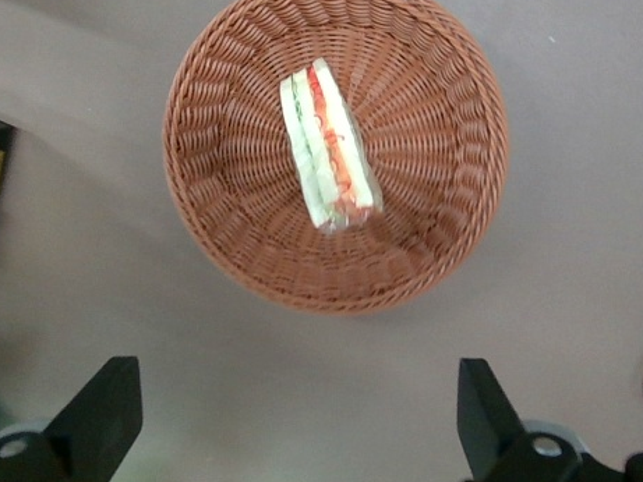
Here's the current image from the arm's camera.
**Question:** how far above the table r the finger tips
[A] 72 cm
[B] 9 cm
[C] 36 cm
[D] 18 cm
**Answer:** C

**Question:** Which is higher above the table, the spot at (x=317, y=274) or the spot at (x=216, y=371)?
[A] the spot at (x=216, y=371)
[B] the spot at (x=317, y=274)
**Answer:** B

